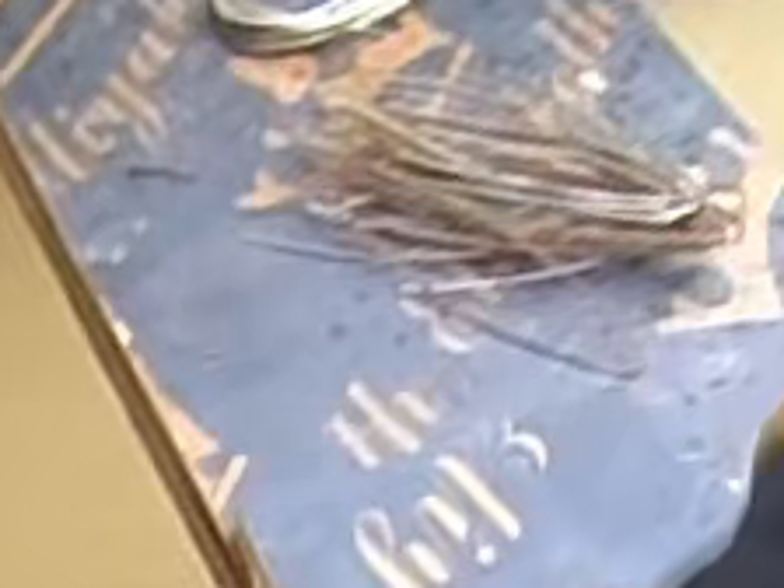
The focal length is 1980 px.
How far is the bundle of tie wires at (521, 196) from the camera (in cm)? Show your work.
Edge pixels: (315, 129), (719, 248)
Real size: about 17.3 cm
Size in pixels = sqrt((719 - 315)^2 + (248 - 129)^2) = 421 px
Distance from the camera = focal length * real size / size in pixels = 1980 * 17.3 / 421 = 81.4 cm
